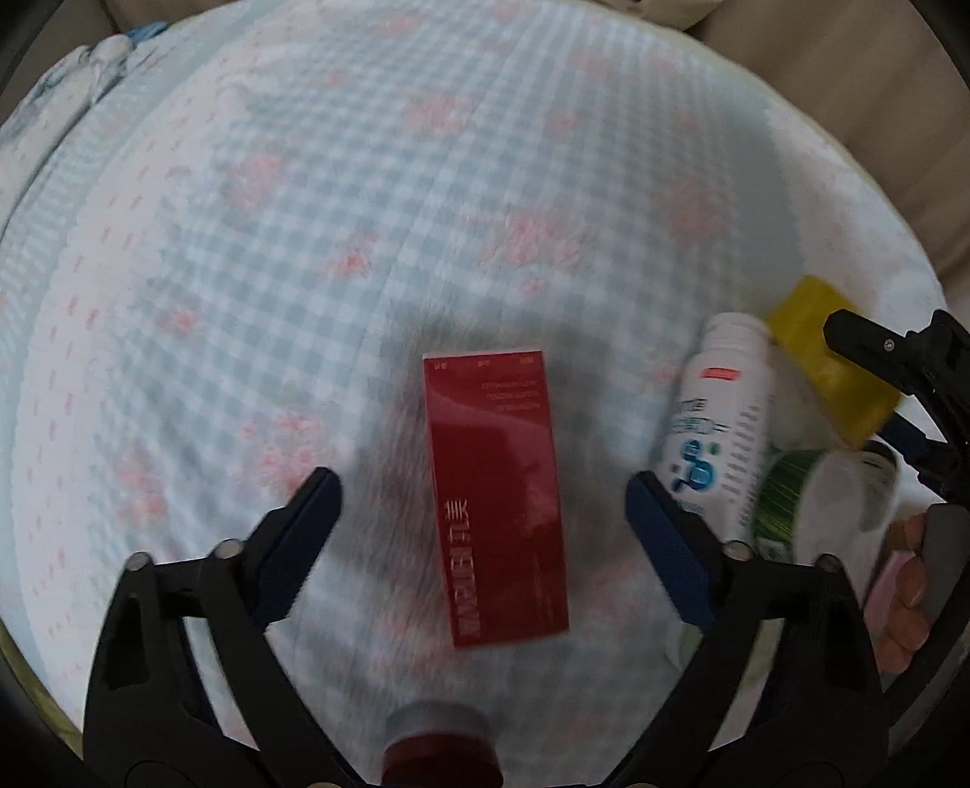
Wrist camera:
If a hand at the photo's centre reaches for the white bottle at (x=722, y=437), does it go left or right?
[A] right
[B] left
[A]
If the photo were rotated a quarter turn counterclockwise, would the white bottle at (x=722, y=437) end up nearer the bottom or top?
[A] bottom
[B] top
[B]
